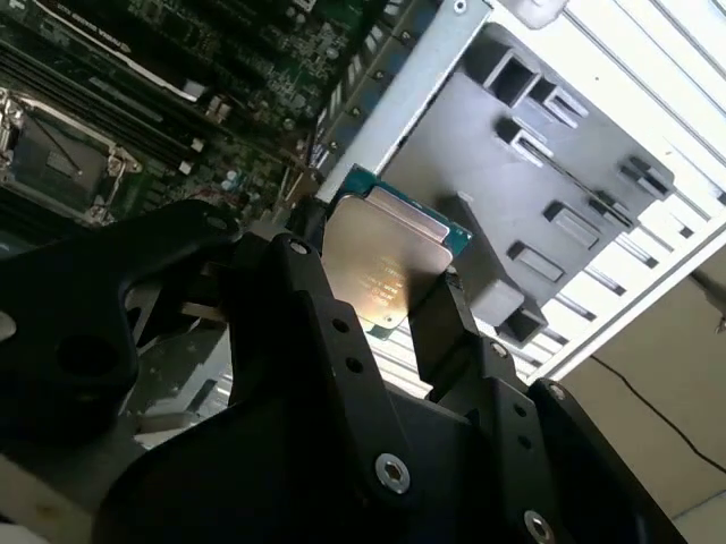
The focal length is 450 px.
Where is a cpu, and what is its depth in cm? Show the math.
Location: (380, 255)
Endpoints: (325, 223), (429, 288)
Size in pixels = √((429 - 325)² + (288 - 223)²) = 123 px
Actual size ≈ 4.0 cm
Distance from the camera = focal length · actual size / size in pixels = 450 · 4.0 / 123 = 14.6 cm
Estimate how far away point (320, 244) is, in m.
0.12
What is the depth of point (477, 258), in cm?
30.6
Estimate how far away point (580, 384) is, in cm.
172.0
